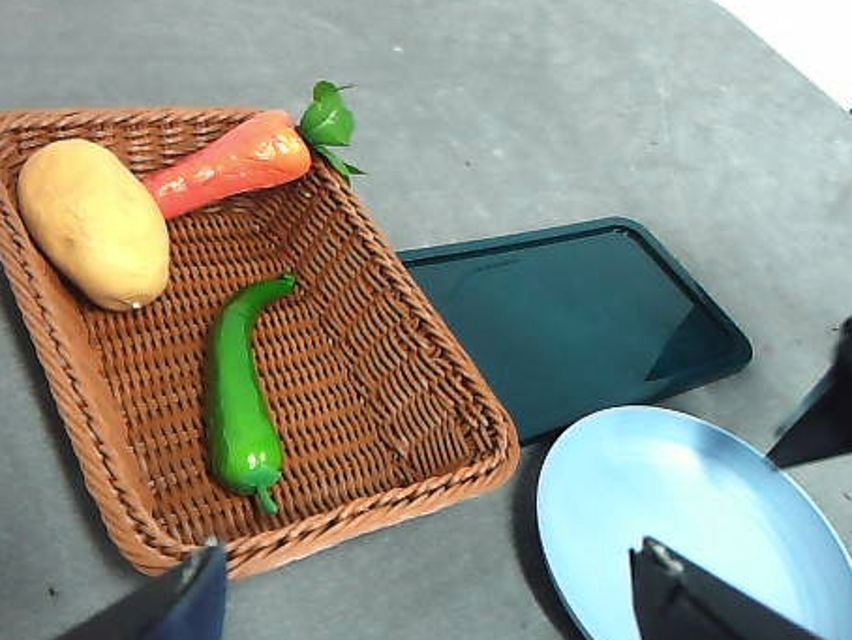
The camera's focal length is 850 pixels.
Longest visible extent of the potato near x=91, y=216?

8.8 cm.

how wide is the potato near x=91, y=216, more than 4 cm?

Yep.

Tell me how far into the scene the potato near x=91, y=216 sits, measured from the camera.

41.0 cm.

